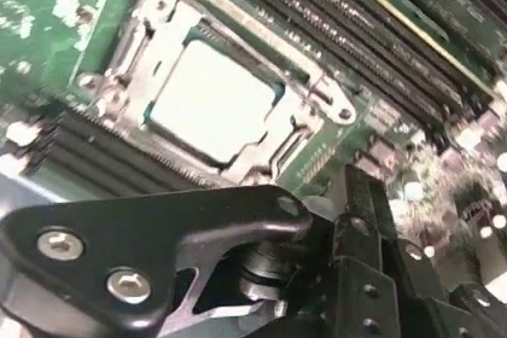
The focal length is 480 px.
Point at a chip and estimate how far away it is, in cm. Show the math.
Position in the image: (213, 95)
Endpoints: (169, 77), (263, 134)
Size in pixels = sqrt((263 - 169)**2 + (134 - 77)**2) = 110 px
True size ~ 4.4 cm
Distance = focal length * true size / size in pixels = 480 * 4.4 / 110 = 19.2 cm
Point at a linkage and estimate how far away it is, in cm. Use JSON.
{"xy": [363, 280], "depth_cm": 9.3}
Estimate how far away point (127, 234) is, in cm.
7.9
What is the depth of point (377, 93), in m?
0.195
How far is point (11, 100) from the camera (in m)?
0.213
